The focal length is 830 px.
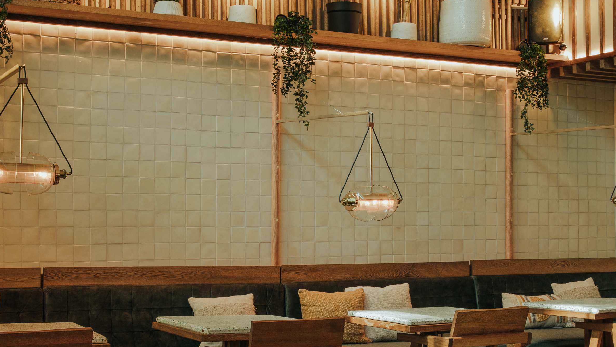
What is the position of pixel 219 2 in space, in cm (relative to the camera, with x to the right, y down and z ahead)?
(-71, -139, 680)

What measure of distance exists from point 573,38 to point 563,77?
47cm

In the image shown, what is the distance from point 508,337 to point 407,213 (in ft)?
7.59

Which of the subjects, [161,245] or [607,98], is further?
[607,98]

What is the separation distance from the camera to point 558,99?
8.13 m

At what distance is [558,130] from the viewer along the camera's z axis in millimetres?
7689

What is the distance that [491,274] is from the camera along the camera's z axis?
7.50m

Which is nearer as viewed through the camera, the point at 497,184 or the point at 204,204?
the point at 204,204

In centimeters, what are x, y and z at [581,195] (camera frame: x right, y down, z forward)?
(270, 22, 820)

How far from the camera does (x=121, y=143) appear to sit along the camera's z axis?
20.6ft

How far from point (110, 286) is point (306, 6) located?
289cm

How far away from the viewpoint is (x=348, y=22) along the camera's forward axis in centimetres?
690

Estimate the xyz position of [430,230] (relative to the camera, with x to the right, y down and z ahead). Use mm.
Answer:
(1103, 509, 7464)

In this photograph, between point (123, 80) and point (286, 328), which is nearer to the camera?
point (286, 328)

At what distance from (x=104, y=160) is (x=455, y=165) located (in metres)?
3.17

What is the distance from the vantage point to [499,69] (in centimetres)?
783

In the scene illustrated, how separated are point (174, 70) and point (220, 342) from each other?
2138 millimetres

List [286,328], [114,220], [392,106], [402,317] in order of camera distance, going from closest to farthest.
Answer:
[286,328] → [402,317] → [114,220] → [392,106]

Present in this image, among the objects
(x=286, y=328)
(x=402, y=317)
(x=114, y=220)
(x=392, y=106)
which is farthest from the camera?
(x=392, y=106)

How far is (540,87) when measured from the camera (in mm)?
7408

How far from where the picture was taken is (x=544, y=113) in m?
8.03

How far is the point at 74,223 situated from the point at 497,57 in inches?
155

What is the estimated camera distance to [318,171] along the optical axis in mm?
7004
